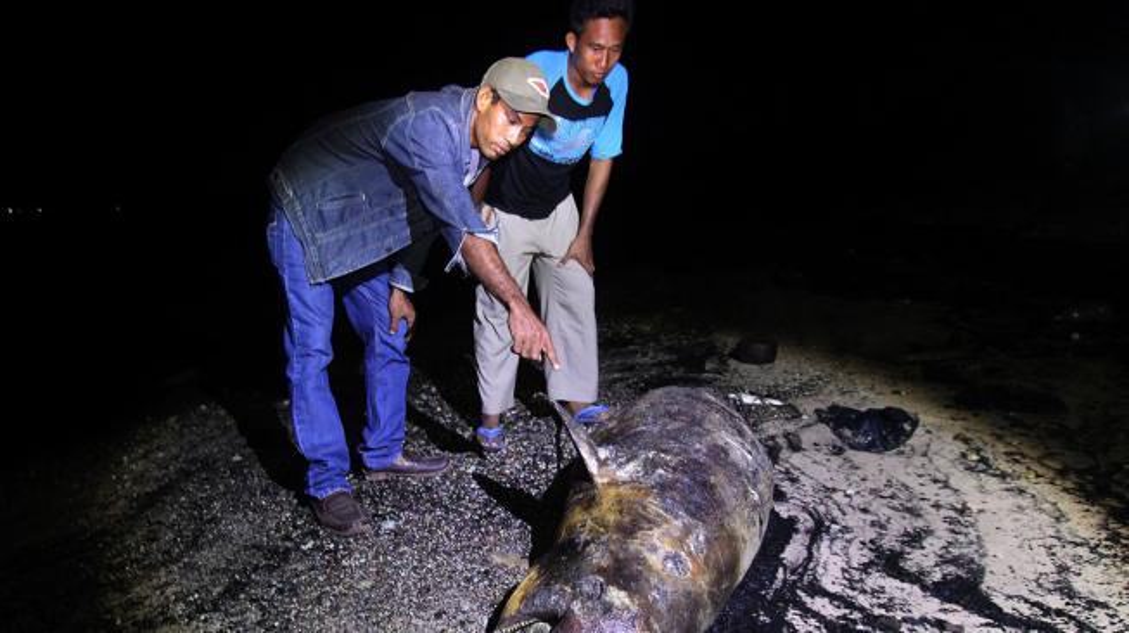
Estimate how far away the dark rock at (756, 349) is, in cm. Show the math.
Opposite edges: (729, 352), (776, 357)
Real size: about 35.2 cm
Size in pixels = sqrt((776 - 729)^2 + (357 - 352)^2) = 47 px
Focal length: about 710 px
Depth = focal length * real size / size in pixels = 710 * 35.2 / 47 = 531.7 cm
